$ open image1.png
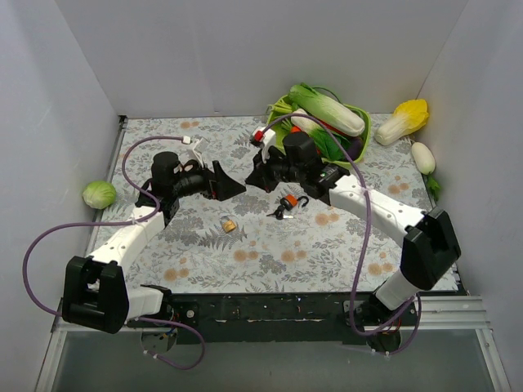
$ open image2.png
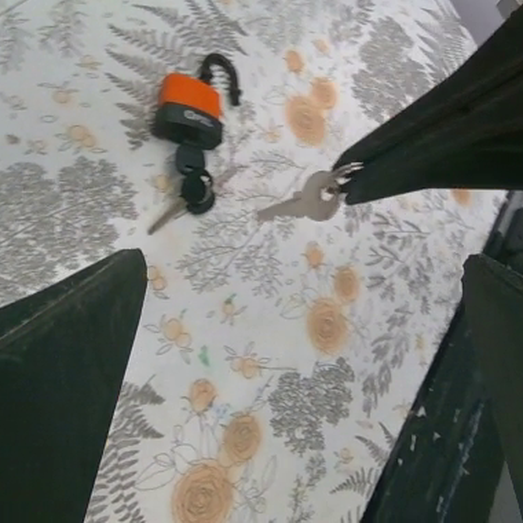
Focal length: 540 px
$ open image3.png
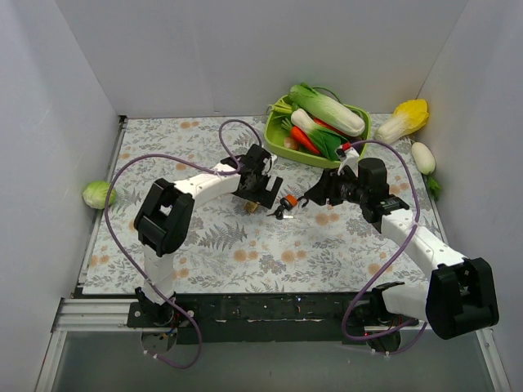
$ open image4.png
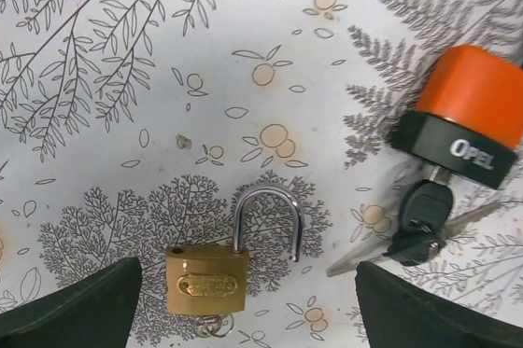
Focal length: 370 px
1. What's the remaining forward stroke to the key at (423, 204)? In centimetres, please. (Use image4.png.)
Roughly 2 cm.
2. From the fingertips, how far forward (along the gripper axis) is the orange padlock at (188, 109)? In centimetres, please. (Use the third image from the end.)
19 cm more.
